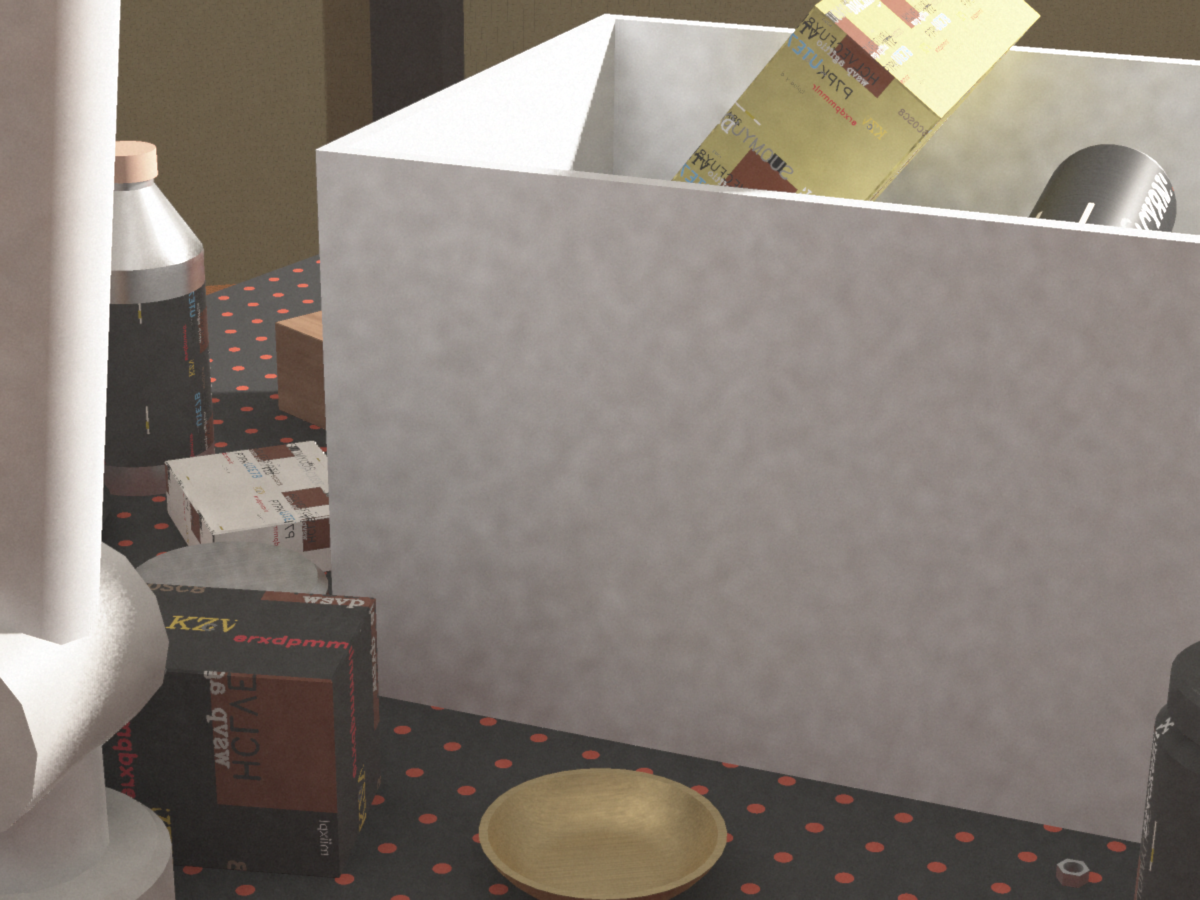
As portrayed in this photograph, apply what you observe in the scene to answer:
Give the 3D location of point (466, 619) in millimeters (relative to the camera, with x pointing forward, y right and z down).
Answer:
(848, -52, 65)

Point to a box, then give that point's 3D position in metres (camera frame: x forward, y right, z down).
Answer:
(254,498), at (0.992, -0.156, 0.022)

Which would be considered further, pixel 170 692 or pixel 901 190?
pixel 901 190

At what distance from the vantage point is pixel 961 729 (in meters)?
0.788

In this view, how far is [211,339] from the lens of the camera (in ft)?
4.220

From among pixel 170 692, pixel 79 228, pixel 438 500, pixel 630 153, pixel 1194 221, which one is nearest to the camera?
pixel 79 228

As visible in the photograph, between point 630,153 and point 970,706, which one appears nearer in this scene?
point 970,706

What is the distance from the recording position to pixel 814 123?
0.788 meters

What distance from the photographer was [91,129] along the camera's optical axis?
59.8cm

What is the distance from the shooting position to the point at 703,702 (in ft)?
2.699

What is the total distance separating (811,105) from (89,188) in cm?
28.7

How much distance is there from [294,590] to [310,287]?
52.8 centimetres

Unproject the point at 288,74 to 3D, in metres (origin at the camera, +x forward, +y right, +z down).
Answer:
(3.994, -0.567, -0.683)

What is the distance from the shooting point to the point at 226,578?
89.4 centimetres

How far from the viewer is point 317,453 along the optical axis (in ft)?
3.426

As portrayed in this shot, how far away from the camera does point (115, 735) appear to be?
0.741 metres

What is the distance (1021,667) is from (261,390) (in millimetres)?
559

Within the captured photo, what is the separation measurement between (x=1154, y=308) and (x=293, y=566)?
37.4 centimetres

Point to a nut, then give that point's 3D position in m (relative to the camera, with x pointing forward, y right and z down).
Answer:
(1072, 873), at (0.749, 0.161, 0.145)
